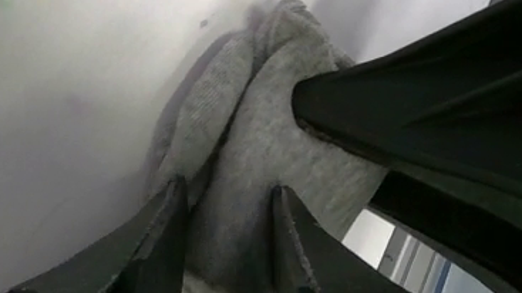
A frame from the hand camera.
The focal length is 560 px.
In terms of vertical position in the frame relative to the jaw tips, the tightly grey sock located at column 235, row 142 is further up.
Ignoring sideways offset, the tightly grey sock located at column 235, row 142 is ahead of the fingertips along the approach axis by 0.6 in.
